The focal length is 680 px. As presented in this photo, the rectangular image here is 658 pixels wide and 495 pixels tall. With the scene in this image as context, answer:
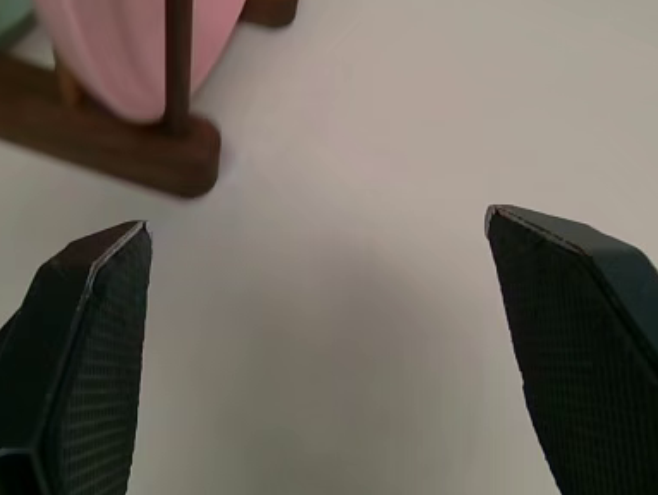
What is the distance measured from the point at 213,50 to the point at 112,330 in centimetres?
18.8

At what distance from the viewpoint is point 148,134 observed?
209 millimetres

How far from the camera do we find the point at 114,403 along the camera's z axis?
2.99 inches

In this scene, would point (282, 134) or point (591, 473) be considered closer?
point (591, 473)

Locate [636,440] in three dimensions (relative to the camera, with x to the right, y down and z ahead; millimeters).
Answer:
(29, 18, 69)

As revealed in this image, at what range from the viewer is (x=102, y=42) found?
0.529 ft

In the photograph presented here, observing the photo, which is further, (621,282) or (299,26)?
(299,26)

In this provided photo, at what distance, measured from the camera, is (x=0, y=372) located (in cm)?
6.3

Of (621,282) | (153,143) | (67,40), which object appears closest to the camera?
(621,282)

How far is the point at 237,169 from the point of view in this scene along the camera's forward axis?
0.752 feet

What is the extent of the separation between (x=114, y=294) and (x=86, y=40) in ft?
0.316

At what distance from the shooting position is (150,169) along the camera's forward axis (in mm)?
210

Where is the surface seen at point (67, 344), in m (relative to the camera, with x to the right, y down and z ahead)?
(-0.026, 0.010, 0.065)

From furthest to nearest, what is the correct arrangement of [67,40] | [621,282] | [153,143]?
[153,143] > [67,40] > [621,282]

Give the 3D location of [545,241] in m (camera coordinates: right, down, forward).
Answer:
(0.027, -0.001, 0.087)

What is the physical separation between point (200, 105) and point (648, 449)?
0.207 m

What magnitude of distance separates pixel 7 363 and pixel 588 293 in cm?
6.0

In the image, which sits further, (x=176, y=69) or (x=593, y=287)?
(x=176, y=69)

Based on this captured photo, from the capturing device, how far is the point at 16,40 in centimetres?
24.5

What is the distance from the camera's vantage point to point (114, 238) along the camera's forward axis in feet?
0.275

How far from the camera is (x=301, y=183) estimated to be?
9.05 inches

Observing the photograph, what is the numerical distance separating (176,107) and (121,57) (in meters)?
0.029

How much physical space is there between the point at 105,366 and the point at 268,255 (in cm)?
13.8
